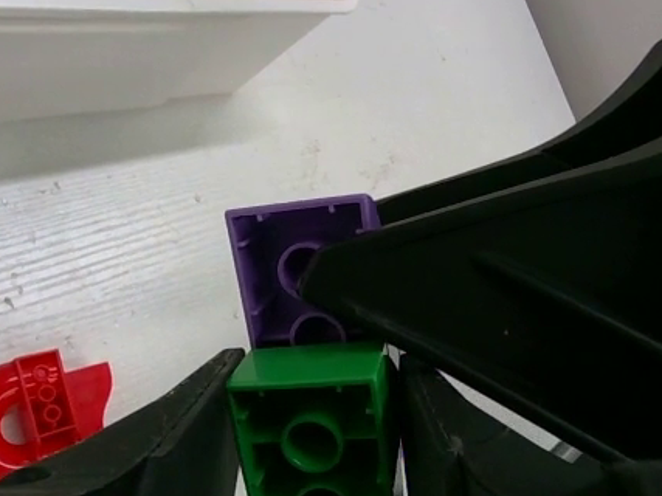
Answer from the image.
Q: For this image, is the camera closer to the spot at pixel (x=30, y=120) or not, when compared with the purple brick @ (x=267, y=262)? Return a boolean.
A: False
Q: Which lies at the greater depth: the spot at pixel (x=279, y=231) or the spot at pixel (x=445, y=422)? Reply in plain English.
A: Of the spot at pixel (x=279, y=231) and the spot at pixel (x=445, y=422), the camera is farther from the spot at pixel (x=279, y=231).
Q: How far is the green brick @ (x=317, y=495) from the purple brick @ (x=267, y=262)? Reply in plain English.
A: From the green brick @ (x=317, y=495) to the purple brick @ (x=267, y=262) it is 5.4 centimeters.
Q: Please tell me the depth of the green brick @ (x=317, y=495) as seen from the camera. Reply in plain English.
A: The camera is separated from the green brick @ (x=317, y=495) by 13.1 centimeters.
